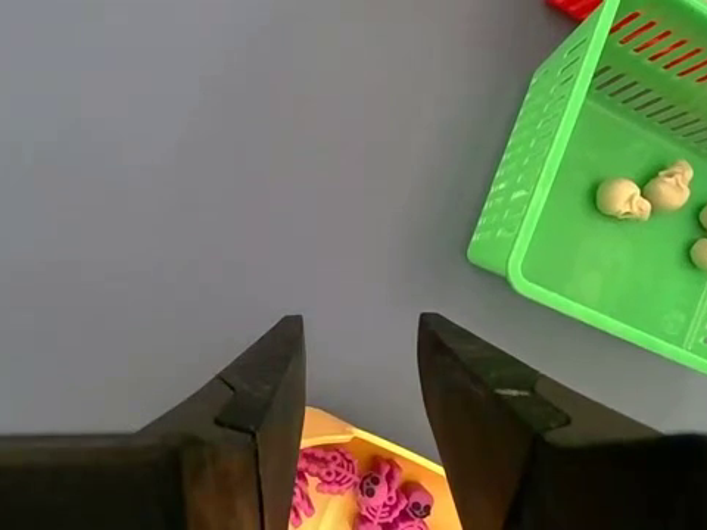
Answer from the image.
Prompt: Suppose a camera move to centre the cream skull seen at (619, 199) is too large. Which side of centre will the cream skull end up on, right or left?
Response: Left.

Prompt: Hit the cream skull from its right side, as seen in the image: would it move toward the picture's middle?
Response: Yes.

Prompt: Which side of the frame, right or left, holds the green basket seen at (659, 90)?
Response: Right.

